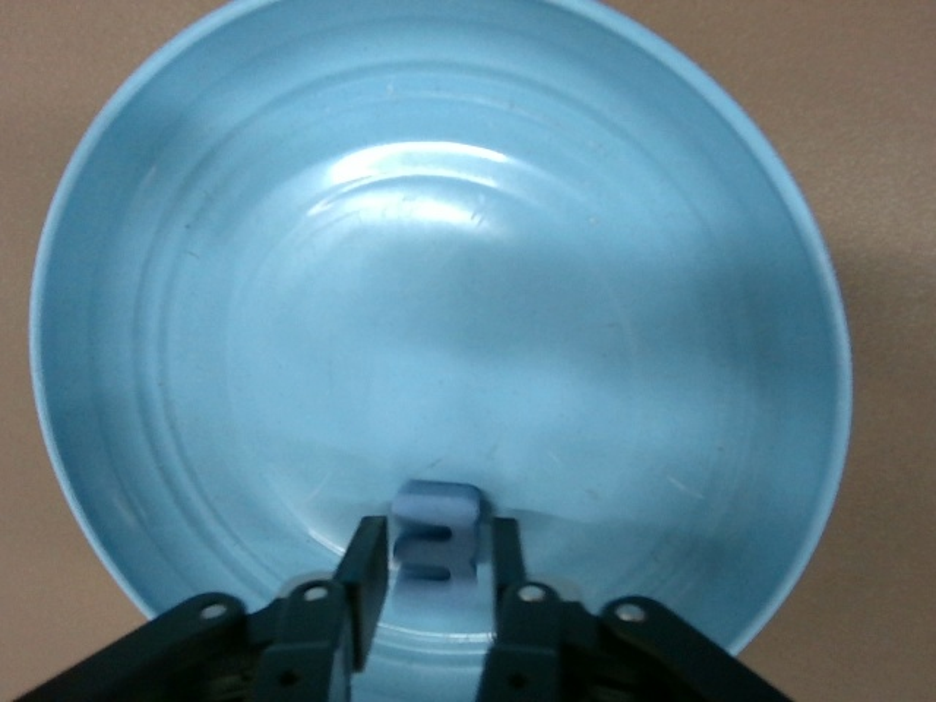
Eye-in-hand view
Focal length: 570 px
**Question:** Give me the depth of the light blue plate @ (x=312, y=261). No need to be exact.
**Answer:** 15cm

